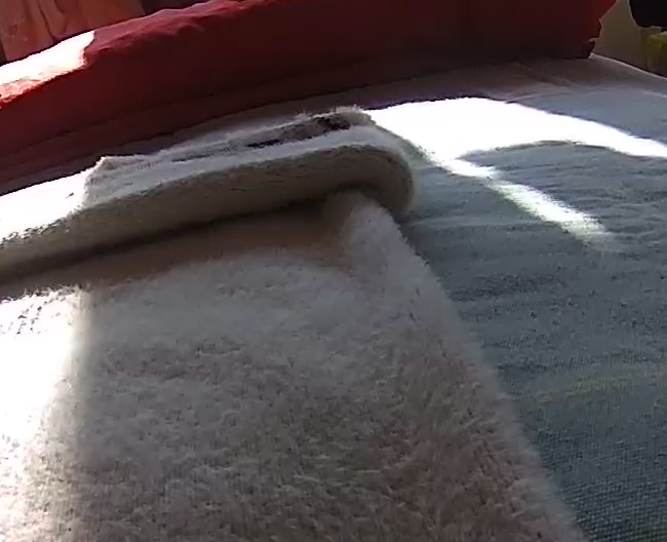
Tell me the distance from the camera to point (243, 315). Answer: The camera depth at point (243, 315) is 26.0 centimetres.
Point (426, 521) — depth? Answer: Looking through the camera, point (426, 521) is about 16.0 centimetres away.
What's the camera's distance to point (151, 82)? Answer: Point (151, 82) appears at a camera distance of 84.8 centimetres.
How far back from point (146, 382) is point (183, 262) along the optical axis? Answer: The offset in depth of point (183, 262) relative to point (146, 382) is 9.8 centimetres.
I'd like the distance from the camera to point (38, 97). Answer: The z-distance from the camera to point (38, 97) is 83.0 centimetres.
